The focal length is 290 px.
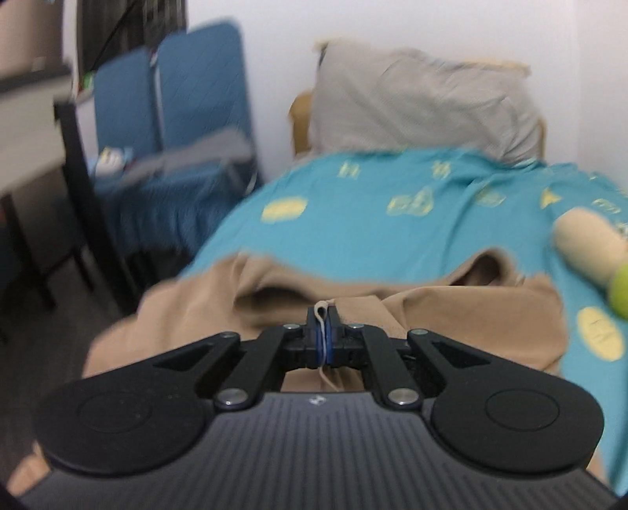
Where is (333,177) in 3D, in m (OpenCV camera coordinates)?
(0.028, -0.146, 0.606)

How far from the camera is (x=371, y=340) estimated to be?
85 mm

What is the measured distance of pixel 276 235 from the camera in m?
0.424

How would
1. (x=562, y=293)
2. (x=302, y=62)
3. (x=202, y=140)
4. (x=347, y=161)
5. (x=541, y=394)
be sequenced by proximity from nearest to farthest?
(x=541, y=394) → (x=562, y=293) → (x=347, y=161) → (x=302, y=62) → (x=202, y=140)

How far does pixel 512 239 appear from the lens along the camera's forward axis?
32.7cm

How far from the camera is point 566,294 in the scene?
0.747ft

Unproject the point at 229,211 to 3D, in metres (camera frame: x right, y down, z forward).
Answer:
(-0.255, -0.099, 0.801)

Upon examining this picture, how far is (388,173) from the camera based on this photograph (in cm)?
59.2

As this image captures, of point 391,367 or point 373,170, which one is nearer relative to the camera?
point 391,367

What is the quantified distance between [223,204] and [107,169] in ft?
2.096

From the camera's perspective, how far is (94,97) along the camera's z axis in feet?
3.175

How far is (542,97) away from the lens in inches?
26.41

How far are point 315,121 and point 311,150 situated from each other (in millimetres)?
87

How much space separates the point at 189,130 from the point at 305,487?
121.9cm

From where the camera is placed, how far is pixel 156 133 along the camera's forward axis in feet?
3.521

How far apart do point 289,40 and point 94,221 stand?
2.729 ft
